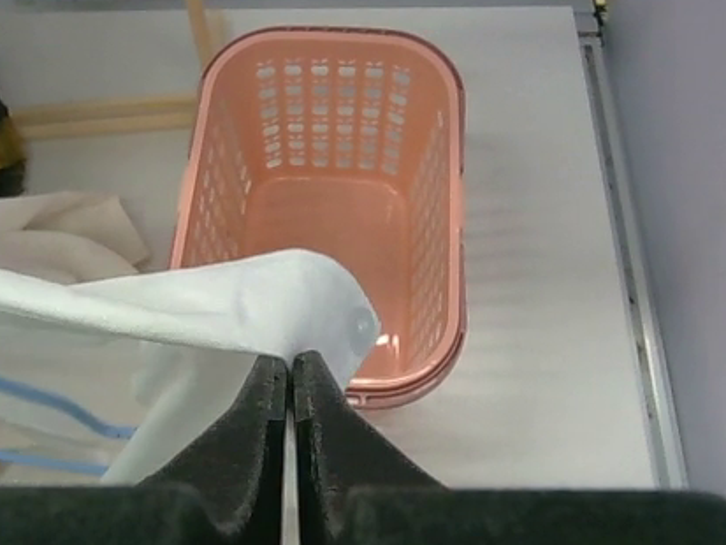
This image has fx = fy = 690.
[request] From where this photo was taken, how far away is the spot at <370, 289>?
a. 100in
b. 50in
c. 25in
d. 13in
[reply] c
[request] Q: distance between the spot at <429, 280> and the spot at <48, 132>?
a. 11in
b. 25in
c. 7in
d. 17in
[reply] d
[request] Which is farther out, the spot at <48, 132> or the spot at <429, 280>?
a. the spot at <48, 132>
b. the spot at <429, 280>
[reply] a
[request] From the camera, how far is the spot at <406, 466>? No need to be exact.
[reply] 3in
